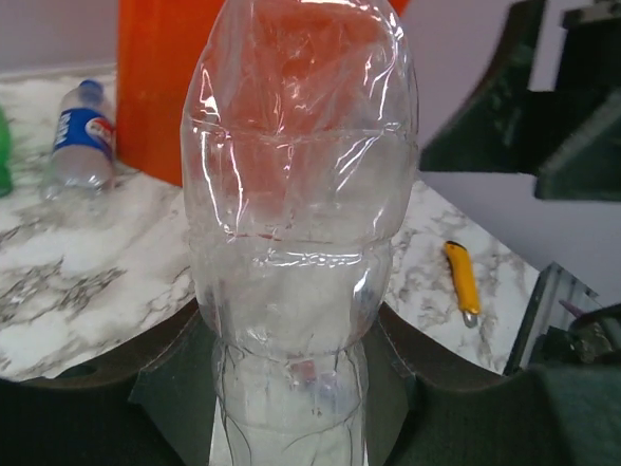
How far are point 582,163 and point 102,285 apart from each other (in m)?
0.386

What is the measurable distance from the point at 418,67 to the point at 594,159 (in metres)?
0.653

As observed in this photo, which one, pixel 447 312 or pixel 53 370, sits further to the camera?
pixel 447 312

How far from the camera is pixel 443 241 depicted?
0.673 m

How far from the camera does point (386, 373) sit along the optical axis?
0.088 meters

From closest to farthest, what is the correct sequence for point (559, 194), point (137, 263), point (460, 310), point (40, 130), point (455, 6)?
1. point (559, 194)
2. point (137, 263)
3. point (40, 130)
4. point (460, 310)
5. point (455, 6)

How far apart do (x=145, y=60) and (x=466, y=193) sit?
1.961 feet

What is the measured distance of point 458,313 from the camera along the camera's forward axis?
564mm

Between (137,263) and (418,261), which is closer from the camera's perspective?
(137,263)

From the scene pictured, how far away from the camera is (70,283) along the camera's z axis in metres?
0.376

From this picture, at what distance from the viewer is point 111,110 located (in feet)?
1.689

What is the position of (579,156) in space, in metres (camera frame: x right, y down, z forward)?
(0.106, -0.030, 0.162)

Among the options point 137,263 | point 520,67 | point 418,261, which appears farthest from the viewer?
point 418,261

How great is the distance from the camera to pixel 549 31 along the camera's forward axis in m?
0.624

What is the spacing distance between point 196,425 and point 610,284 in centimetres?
82.3

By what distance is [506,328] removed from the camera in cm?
58.2

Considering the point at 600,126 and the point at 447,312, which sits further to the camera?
the point at 447,312

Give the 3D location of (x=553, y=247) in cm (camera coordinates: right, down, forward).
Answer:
(43.9, 2.7, 74.1)

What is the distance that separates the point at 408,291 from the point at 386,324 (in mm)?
467

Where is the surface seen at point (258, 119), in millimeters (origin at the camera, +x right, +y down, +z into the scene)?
(-13, -27, 101)

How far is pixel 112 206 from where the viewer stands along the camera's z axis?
0.457m

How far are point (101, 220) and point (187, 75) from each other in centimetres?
17.6

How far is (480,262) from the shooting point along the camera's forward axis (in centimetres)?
67.4
